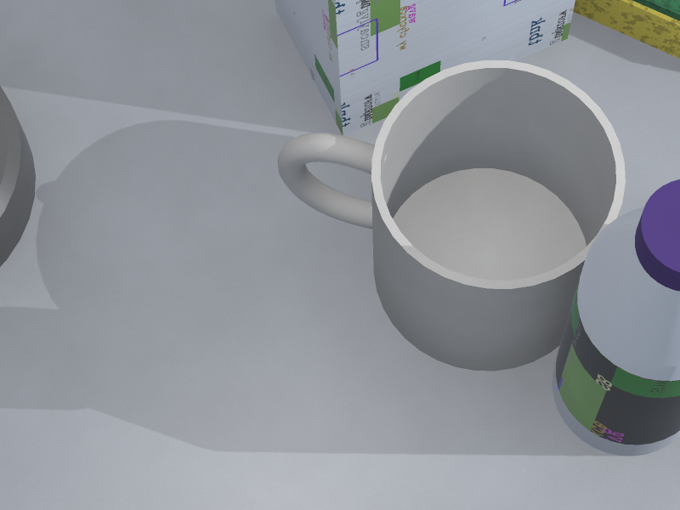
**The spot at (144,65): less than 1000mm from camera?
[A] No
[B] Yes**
[B] Yes

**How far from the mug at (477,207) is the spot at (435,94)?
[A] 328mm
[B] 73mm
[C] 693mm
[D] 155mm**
[B] 73mm

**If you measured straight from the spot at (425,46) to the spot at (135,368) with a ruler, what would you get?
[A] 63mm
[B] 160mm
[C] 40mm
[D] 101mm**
[B] 160mm

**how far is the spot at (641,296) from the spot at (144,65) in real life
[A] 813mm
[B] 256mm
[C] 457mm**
[B] 256mm

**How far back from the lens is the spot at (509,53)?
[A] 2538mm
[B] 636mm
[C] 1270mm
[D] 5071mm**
[B] 636mm

